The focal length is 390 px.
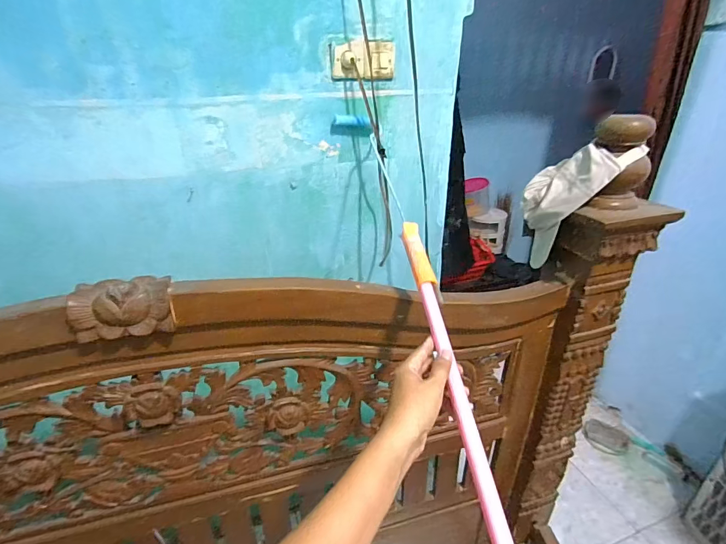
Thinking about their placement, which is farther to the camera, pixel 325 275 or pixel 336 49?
pixel 325 275

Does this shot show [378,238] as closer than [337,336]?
No

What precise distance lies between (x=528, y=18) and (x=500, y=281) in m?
1.547

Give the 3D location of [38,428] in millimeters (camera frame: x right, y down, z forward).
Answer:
(-510, 246, 614)

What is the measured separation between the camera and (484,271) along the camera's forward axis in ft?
7.595

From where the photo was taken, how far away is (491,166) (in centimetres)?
247.1

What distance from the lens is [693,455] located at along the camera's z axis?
1.687 meters

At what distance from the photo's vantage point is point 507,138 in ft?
8.111

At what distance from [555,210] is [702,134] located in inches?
52.71

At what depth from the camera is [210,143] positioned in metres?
0.924

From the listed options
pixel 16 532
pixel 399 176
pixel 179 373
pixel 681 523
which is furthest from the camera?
pixel 681 523

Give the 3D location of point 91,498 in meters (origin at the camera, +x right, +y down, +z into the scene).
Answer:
(-0.480, 0.400, 0.690)

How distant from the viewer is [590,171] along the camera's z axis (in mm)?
661

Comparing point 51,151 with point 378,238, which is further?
point 378,238

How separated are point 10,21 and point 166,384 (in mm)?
752

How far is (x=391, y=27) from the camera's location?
3.071ft

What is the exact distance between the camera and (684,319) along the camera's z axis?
174.5 centimetres

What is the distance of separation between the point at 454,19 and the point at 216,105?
61.6 cm

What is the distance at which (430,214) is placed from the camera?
3.883 ft

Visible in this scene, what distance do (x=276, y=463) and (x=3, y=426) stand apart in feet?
1.446

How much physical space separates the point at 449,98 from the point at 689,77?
44.86 inches

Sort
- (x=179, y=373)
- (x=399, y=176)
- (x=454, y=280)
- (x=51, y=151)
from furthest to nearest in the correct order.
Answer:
(x=454, y=280), (x=399, y=176), (x=51, y=151), (x=179, y=373)

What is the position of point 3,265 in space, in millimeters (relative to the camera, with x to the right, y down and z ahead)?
(-875, -15, 950)
